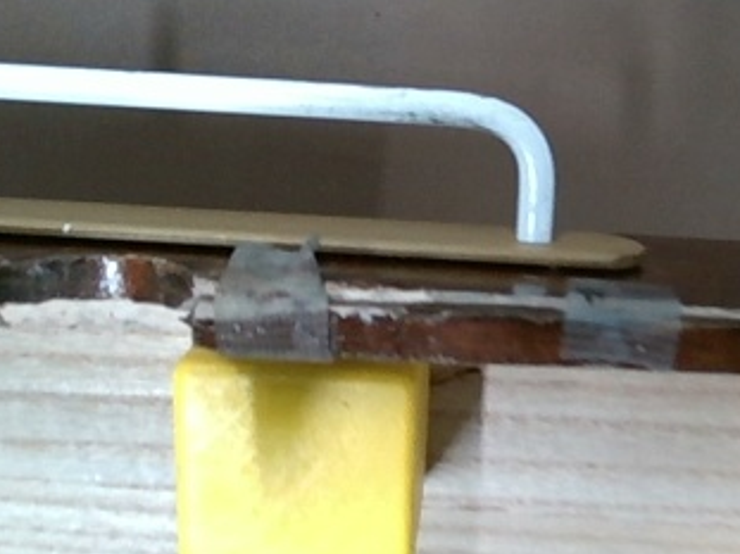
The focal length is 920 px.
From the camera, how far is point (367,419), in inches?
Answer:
7.4 inches
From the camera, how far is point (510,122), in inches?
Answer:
7.3 inches
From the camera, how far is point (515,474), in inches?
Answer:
9.5 inches
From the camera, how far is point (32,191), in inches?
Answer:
14.4 inches
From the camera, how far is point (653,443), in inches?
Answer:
9.3 inches
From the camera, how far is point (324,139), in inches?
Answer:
13.5 inches
